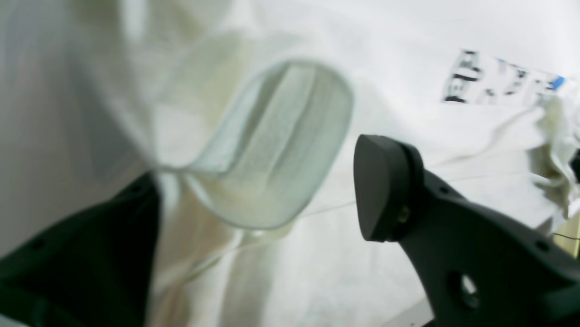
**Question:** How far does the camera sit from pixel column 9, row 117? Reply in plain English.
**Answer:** 3.2 inches.

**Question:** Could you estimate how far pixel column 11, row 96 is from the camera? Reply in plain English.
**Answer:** Depth: 3.2 inches.

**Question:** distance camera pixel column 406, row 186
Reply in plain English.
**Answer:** Looks like 3.0 inches.

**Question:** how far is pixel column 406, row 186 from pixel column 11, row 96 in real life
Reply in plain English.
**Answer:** Roughly 5.3 inches.

